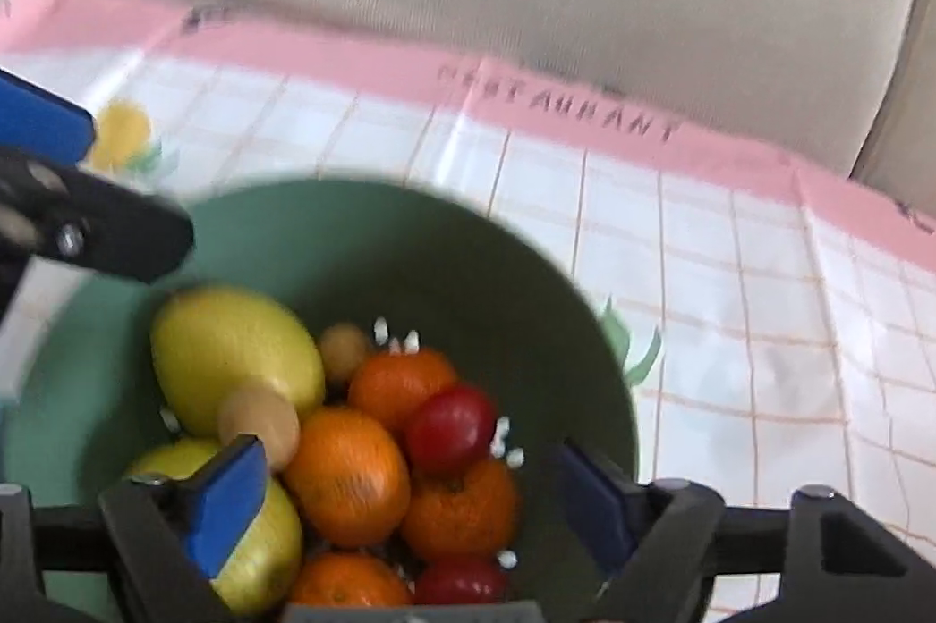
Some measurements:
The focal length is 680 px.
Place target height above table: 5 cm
1. How far is the checked cloth at 763,306 from me, looking through this camera? Report lengths in centimeters. Roughly is fine.
33
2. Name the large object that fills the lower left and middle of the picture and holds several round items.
A green bowl
3. Is the red tomato at 452,428 small enough across to fit a 6 centimetres opening?
yep
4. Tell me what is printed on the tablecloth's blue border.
The border is pink, not blue, and the word "RESTAURANT" is printed on it.
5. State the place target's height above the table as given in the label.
5 cm
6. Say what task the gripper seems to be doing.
Picking or placing fruit
